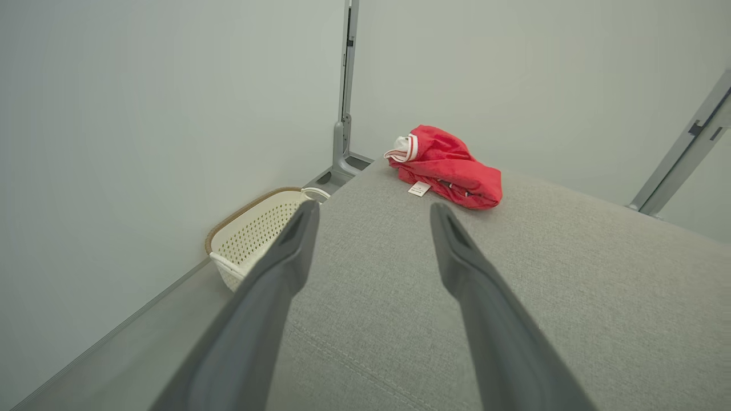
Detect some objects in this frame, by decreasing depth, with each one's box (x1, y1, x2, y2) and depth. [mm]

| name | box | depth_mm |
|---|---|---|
| white plastic laundry basket | [205, 187, 330, 291] | 677 |
| red cloth | [384, 125, 502, 209] | 442 |

